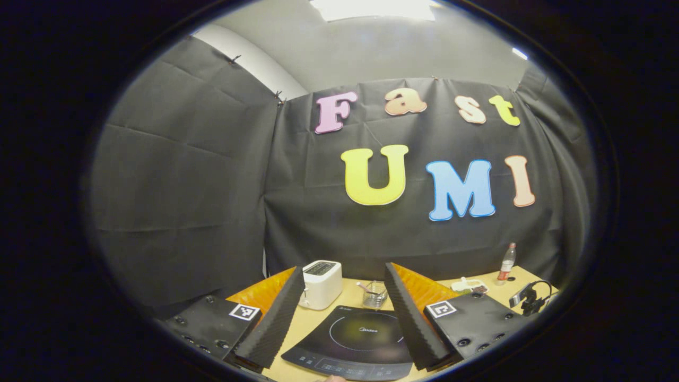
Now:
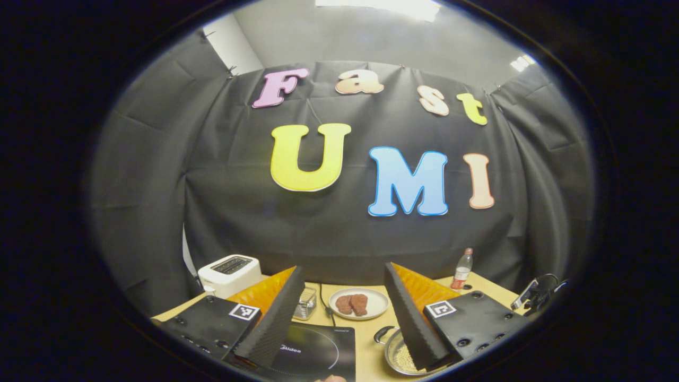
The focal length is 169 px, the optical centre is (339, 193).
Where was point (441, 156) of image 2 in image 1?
[485, 163]
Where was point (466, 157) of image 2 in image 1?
[507, 160]
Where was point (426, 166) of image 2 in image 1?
[473, 174]
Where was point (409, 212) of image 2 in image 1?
[463, 215]
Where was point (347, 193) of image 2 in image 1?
[410, 203]
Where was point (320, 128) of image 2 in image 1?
[382, 150]
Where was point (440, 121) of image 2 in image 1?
[479, 129]
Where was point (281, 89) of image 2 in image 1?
[337, 114]
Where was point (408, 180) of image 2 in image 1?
[460, 188]
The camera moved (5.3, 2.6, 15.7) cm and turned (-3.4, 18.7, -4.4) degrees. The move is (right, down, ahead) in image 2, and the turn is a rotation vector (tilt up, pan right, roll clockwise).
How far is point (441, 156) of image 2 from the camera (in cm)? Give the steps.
In image 1: (485, 163)
Lens distortion: too large to triangulate
Depth: about 70.7 cm
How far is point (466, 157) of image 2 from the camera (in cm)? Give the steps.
In image 1: (507, 160)
Lens distortion: too large to triangulate
Depth: about 70.3 cm
